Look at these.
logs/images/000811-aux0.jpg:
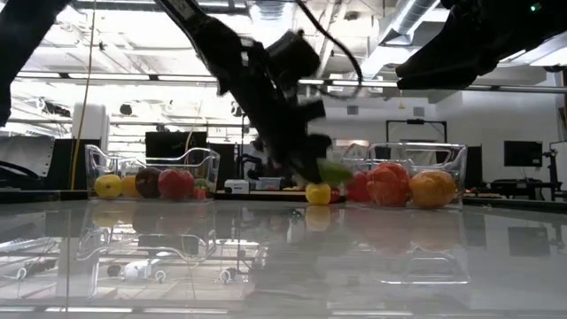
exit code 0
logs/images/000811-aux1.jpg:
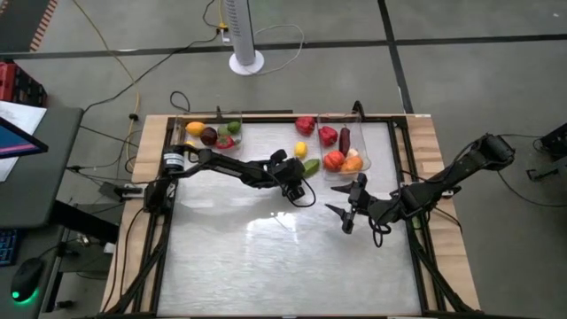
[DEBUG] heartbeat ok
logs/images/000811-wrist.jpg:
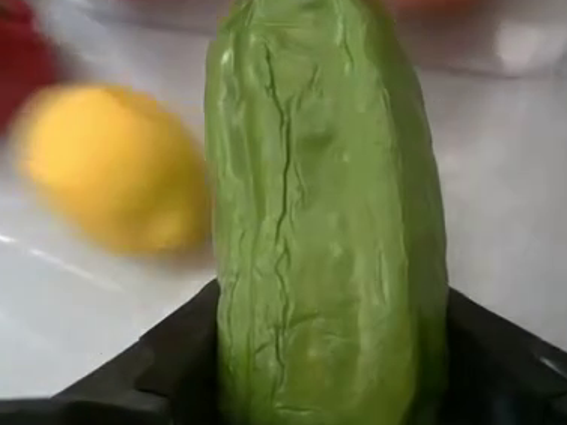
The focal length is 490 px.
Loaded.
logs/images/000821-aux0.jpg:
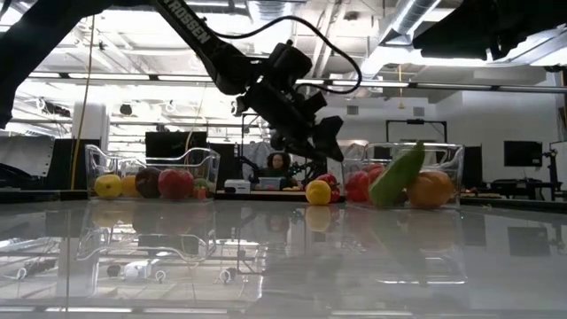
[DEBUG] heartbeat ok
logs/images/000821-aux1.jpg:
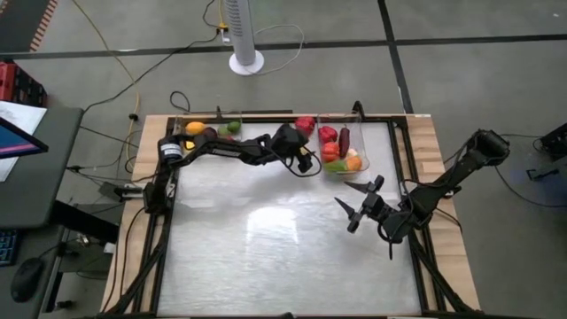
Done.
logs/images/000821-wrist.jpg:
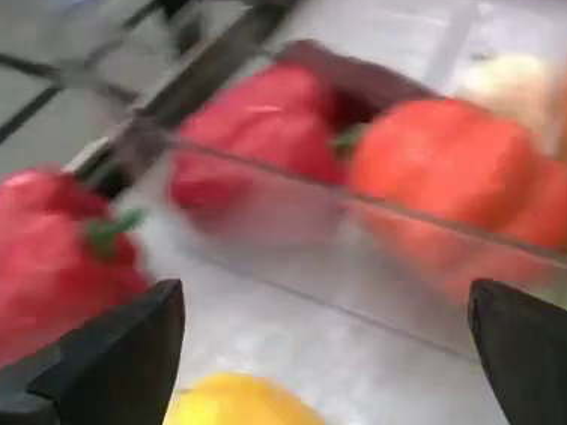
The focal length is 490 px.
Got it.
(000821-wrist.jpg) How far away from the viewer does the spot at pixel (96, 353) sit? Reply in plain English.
Its depth is about 69 mm.

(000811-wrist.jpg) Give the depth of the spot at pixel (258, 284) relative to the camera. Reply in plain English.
76 mm, roughly.

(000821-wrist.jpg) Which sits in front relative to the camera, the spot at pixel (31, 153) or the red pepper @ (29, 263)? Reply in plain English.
the red pepper @ (29, 263)

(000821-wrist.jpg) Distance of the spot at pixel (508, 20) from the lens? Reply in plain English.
That's 325 mm.

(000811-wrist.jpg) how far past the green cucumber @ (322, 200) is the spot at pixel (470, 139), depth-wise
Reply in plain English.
Approximately 80 mm.

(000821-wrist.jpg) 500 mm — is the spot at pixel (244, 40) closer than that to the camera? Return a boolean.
true

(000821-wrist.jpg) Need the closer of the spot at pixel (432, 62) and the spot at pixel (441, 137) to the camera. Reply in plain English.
The spot at pixel (441, 137), I think.

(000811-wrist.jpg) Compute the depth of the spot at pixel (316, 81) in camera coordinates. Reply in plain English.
The camera is 82 mm from the spot at pixel (316, 81).

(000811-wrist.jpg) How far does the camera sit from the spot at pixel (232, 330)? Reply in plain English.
Approximately 77 mm.

